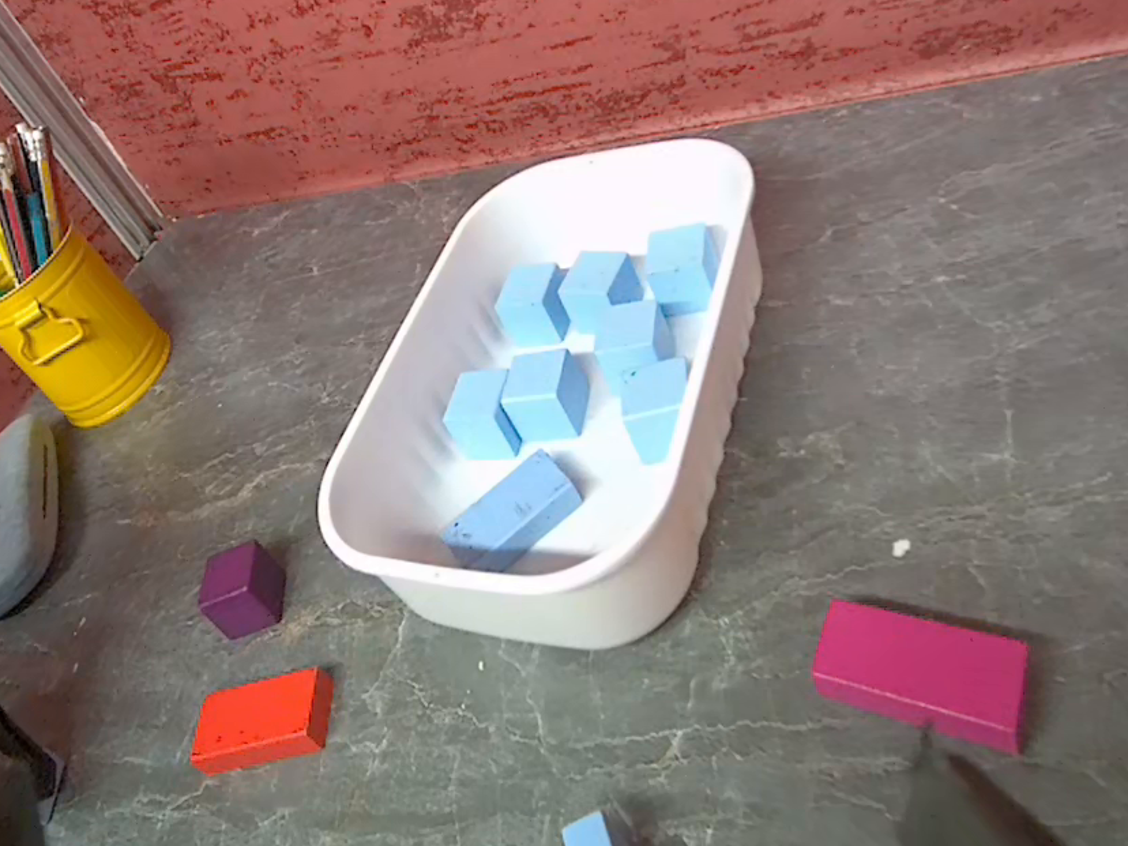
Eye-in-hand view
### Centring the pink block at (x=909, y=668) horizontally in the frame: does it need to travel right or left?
Left.

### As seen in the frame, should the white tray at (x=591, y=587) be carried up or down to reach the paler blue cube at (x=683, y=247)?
Up.

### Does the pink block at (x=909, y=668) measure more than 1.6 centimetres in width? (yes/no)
Yes.

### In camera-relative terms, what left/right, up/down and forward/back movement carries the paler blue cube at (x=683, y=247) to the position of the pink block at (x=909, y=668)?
Right by 3.2 centimetres, down by 13.6 centimetres and back by 16.9 centimetres.

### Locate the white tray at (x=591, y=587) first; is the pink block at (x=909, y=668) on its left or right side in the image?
Right.

